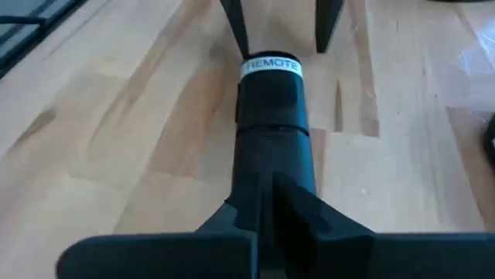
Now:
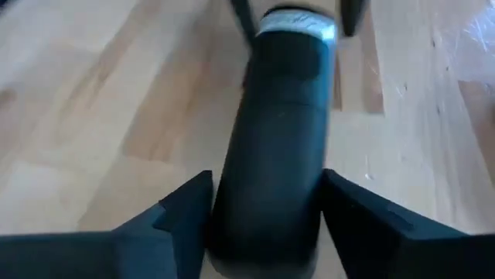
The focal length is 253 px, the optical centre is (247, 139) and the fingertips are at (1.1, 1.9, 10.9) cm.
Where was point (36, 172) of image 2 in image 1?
[76, 184]
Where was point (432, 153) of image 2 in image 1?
[422, 171]
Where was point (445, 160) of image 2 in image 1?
[434, 176]
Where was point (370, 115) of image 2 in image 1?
[367, 137]
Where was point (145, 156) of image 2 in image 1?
[169, 172]
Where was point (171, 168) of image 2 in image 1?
[192, 182]
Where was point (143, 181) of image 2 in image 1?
[168, 194]
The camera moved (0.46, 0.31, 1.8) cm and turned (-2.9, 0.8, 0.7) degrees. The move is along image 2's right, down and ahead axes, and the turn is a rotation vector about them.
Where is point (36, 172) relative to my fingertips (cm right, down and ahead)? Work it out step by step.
In image 1: (76, 184)
Lens distortion: small
With the camera's turn undone = (76, 184) rotated by (2.9, -0.8, -0.7) degrees = (73, 173)
Disparity in x = 73 − 36 = 37 px
Pixels from centre = 73 − 247 = -174 px
Depth = (focal length × move right − pixels from centre × move ahead) ÷ disparity = (253 × 0.46 − (-174) × 1.8) ÷ 37 = (116.38 − (-313.2)) ÷ 37 = 429.58 ÷ 37 = 11.6 cm
Right of the camera = (x − centre x) × depth ÷ focal length = (36 − 247) × 11.6 ÷ 253 = -9.7 cm
Down from the camera = (y − centre y) × depth ÷ focal length = (172 − 139) × 11.6 ÷ 253 = 1.5 cm
From the fingertips = (right, down, depth) − fingertips = (-9.7, 1.5, 11.6) − (1.1, 1.9, 10.9) = (-10.8, -0.4, 0.7) cm
Between the fingers? no
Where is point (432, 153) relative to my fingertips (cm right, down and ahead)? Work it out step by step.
In image 1: (422, 171)
Lens distortion: small
With the camera's turn undone = (422, 171) rotated by (2.9, -0.8, -0.7) degrees = (416, 156)
Disparity in x = 416 − 432 = -16 px
Pixels from centre = 416 − 247 = 169 px
Depth = (focal length × move right − pixels from centre × move ahead) ÷ disparity = (253 × 0.46 − 169 × 1.8) ÷ (-16) = (116.38 − 304.2) ÷ (-16) = -187.82 ÷ (-16) = 11.7 cm
Right of the camera ≈ 8.7 cm
Down from the camera ≈ 0.7 cm
From the fingertips = (right, down, depth) − fingertips = (8.7, 0.7, 11.7) − (1.1, 1.9, 10.9) = (7.6, -1.2, 0.8) cm
Between the fingers? no
